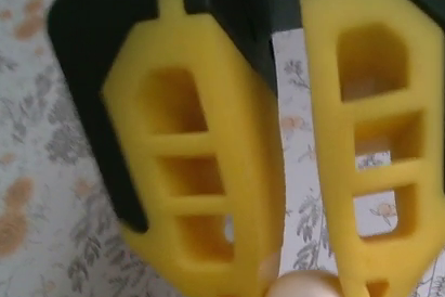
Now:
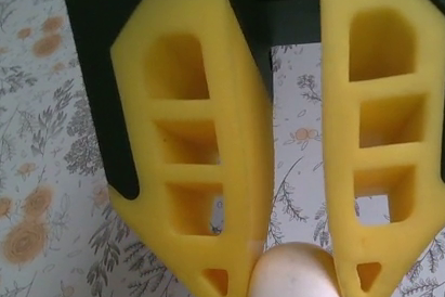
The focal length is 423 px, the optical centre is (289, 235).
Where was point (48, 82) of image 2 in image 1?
[29, 68]
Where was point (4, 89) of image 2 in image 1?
out of view
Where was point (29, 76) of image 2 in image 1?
[10, 60]
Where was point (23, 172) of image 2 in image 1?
[4, 162]
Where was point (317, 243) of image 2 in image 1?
[304, 242]
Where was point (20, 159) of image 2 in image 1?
[0, 149]
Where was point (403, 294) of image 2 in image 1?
hidden
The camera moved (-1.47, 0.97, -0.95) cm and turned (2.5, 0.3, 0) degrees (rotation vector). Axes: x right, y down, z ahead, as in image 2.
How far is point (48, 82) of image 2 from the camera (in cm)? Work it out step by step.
Same point in image 1: (29, 68)
Lens distortion: small
Without the rotation = (29, 68) rotated by (-2.5, -0.3, 0) degrees = (30, 88)
Shift in x = 30 − 48 = -18 px
Pixels from centre = 30 − 289 = -259 px
Depth = (focal length × move right − pixels from centre × move ahead) / shift = (423 × (-1.47) − (-259) × (-0.95)) / (-18) = (-621.81 − 246.05) / (-18) = -867.86 / (-18) = 48.2 cm
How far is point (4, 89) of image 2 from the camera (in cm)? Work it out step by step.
Same point in image 1: out of view, so can't triangulate
Estimated depth ≈ 49.0 cm
